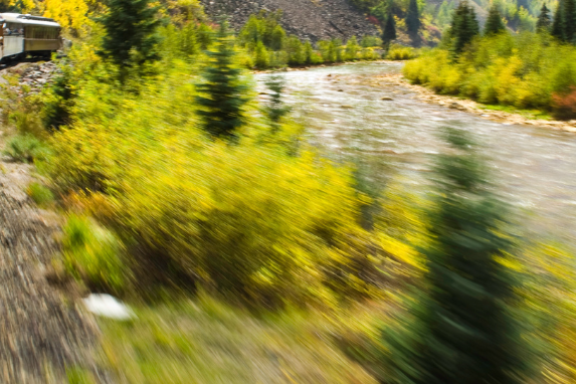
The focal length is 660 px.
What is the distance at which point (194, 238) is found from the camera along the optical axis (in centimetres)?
616

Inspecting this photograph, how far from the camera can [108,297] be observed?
5581 millimetres

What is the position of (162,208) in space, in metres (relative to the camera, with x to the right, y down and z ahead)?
(-1.23, 0.15, 6.56)

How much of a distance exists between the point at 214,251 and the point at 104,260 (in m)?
0.99

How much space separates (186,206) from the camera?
6.38 meters

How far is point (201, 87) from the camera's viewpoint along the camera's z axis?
9265 millimetres

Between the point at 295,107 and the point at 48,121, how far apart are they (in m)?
4.99

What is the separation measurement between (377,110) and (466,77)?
11.0 meters

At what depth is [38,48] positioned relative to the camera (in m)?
32.3

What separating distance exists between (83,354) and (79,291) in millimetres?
1177

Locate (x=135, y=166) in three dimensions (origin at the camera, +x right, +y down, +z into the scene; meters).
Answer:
(-1.71, -0.30, 7.46)

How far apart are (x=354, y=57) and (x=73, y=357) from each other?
70.1 m

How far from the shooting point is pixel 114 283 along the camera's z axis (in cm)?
580

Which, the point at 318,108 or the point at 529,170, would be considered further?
the point at 318,108

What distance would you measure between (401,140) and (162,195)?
39.1ft

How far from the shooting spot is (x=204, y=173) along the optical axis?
6527 mm

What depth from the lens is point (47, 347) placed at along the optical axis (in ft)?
15.5

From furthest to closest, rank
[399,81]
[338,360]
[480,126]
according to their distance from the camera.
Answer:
1. [399,81]
2. [480,126]
3. [338,360]

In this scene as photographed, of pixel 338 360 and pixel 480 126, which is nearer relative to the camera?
pixel 338 360

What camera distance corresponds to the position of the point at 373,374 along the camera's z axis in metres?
4.41

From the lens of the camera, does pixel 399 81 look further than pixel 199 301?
Yes

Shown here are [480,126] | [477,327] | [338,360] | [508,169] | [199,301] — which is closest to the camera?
[477,327]

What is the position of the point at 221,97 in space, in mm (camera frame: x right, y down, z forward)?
(-923, -1339, 9201)
